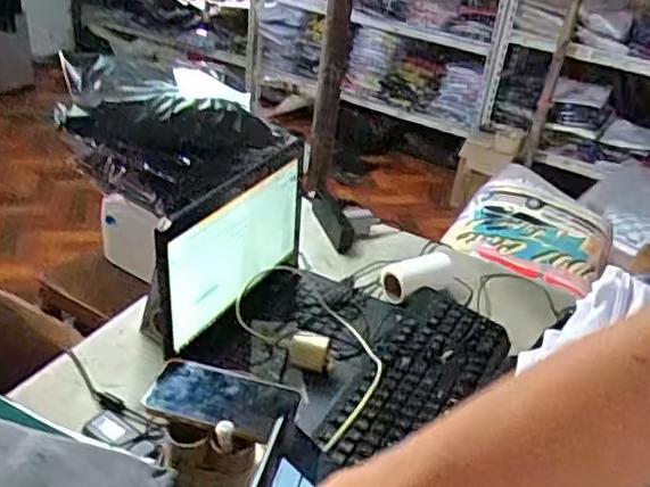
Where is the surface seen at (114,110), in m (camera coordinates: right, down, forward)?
(-0.352, -0.222, 1.124)

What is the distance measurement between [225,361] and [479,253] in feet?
2.290

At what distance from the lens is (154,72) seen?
1.183m

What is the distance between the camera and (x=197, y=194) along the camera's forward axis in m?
1.176

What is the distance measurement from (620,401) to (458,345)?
0.613m

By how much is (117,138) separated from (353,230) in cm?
43.7

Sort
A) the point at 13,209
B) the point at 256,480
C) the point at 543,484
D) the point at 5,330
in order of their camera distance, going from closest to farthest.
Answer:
the point at 543,484 → the point at 256,480 → the point at 5,330 → the point at 13,209

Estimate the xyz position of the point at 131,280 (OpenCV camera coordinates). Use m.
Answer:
(-0.404, 0.077, 1.404)

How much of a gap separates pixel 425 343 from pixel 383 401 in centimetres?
13.4

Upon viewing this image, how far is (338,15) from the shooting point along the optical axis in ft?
3.648

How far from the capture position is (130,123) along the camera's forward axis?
1.132 metres

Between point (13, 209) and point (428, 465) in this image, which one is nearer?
point (428, 465)

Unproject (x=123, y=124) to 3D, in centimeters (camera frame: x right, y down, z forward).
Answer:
(-34.0, -20.1, 113.5)

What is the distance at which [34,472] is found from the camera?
22.26 inches

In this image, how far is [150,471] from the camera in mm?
592

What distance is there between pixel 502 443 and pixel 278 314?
0.633 metres

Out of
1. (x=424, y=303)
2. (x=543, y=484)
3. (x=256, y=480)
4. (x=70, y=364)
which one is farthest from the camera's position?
(x=424, y=303)

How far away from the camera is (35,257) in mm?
2554

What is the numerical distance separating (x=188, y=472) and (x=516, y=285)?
2.176 feet

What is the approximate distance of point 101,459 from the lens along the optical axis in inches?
23.22

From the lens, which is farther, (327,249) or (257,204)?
(327,249)

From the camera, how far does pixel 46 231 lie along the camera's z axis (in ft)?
8.450
